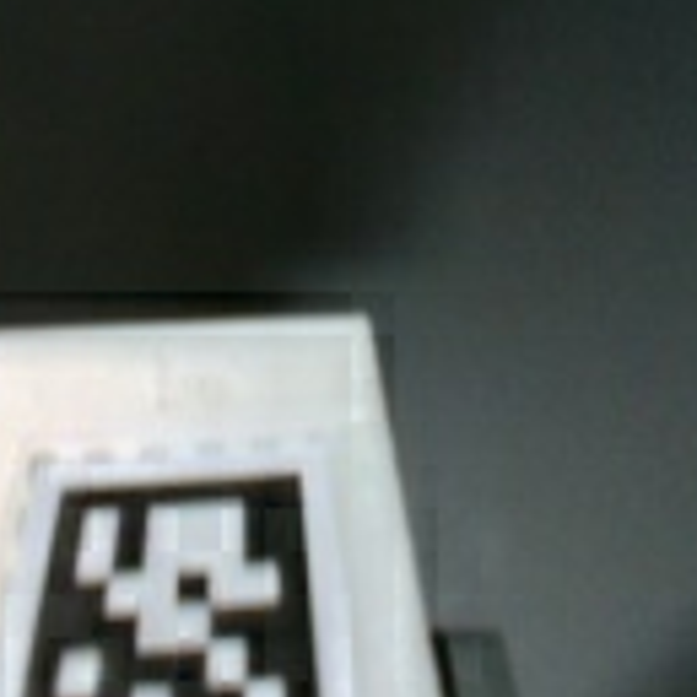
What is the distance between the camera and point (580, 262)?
0.371 ft

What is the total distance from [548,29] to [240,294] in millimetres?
42

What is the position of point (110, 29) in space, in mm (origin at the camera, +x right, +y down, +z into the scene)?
(-28, -21, 99)

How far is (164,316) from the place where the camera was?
4.23 inches

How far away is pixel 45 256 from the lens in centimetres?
10.4

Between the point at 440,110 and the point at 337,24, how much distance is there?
14 millimetres

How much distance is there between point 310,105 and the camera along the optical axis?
0.104 meters

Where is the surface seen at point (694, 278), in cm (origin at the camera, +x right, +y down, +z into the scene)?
(4.5, -0.5, 11.6)

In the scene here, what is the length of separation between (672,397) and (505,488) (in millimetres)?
23

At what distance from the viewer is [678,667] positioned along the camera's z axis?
0.128m

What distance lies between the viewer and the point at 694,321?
0.384ft

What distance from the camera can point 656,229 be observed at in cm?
11.4

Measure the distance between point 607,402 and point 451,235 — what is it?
0.084 ft

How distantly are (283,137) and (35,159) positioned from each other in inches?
1.21

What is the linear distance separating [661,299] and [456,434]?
0.093 ft

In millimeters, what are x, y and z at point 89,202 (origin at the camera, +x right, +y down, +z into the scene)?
(-32, -10, 103)

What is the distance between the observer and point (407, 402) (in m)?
0.114

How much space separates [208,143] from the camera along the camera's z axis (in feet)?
0.340
